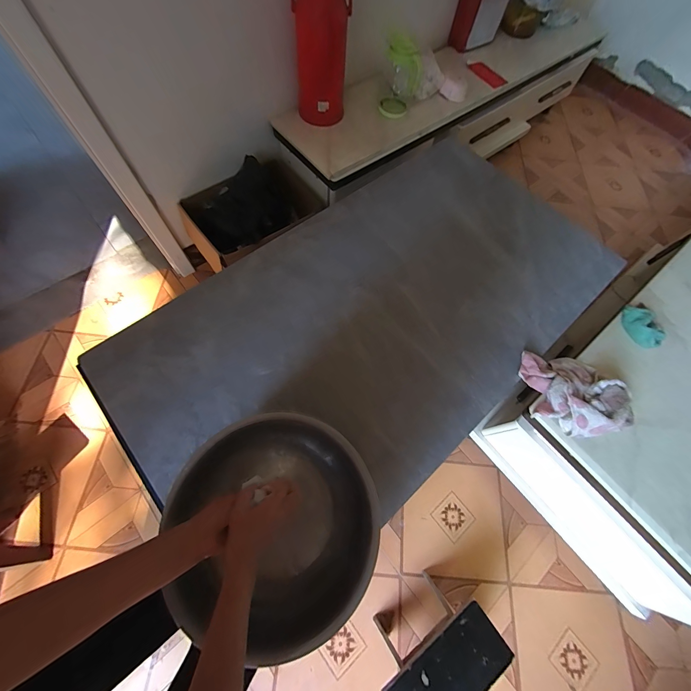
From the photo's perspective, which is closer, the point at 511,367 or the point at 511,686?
the point at 511,367

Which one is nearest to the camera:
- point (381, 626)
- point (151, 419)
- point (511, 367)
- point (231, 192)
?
point (151, 419)

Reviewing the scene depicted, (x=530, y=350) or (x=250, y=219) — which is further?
(x=250, y=219)

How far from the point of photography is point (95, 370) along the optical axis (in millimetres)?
725

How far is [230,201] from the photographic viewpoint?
3.520ft

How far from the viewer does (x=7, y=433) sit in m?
1.06

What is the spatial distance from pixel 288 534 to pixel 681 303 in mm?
1268

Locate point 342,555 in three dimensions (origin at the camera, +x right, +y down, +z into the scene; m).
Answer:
(-0.005, 0.395, 0.561)

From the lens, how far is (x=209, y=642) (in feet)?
1.15

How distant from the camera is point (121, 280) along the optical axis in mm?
1360

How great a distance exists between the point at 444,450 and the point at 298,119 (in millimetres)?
1210

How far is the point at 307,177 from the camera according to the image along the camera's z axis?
1.23m

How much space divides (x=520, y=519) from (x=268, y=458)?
3.195 feet

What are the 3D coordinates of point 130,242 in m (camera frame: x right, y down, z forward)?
(-1.028, -0.494, 1.430)

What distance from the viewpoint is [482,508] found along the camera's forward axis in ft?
3.47

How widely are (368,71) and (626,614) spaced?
7.239ft

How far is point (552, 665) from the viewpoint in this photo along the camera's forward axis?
3.067 feet

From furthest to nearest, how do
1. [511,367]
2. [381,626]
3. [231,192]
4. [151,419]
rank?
[231,192] → [381,626] → [511,367] → [151,419]

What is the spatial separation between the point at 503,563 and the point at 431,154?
142.4cm

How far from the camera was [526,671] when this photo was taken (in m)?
0.94

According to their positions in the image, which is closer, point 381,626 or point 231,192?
point 381,626

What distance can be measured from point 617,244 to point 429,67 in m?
1.36

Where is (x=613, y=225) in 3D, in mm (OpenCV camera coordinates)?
(1527, -683, 1701)
